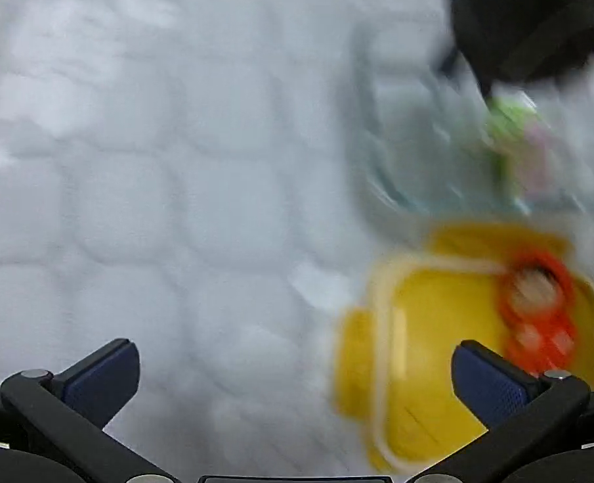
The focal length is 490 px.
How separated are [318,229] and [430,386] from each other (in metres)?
0.128

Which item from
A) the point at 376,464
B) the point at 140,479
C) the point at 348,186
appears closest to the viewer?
the point at 140,479

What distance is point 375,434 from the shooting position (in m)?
0.291

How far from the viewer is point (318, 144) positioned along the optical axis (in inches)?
13.27

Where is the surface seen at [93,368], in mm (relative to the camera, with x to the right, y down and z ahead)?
(-50, 32, 112)

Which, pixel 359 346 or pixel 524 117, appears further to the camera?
pixel 524 117

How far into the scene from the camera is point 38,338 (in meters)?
0.273

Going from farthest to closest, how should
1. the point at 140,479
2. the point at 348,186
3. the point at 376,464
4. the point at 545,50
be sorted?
the point at 348,186
the point at 376,464
the point at 545,50
the point at 140,479

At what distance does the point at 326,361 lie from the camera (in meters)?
0.302

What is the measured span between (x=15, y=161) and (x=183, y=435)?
0.697 feet

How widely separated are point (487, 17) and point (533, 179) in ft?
0.578

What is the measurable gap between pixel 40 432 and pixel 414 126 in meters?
0.333

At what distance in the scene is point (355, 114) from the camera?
34.8cm

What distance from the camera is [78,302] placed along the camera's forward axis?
283 millimetres

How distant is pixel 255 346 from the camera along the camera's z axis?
0.297 metres

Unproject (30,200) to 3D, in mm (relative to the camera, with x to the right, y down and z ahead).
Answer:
(-177, -26, 291)

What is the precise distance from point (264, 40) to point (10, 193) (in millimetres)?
216

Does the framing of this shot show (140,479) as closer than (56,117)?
Yes

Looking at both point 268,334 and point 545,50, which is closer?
point 545,50

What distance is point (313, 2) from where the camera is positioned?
367 millimetres

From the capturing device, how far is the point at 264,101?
1.107 feet

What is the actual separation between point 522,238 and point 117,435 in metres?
0.305

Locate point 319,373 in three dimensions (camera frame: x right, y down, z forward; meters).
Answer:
(0.014, 0.082, 0.300)
